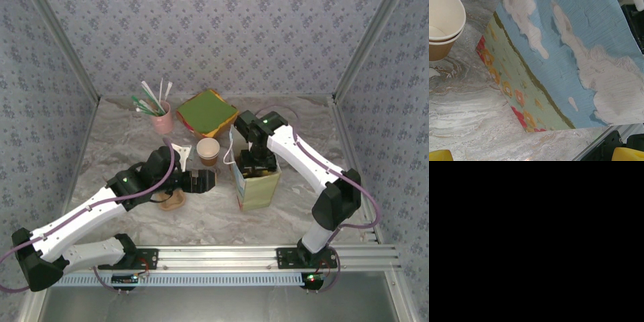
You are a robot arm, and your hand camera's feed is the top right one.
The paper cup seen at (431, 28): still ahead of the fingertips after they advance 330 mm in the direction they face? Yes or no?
No.
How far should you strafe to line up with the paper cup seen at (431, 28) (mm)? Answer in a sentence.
The lateral offset of the paper cup seen at (431, 28) from the gripper fingertips is 175 mm to the left.
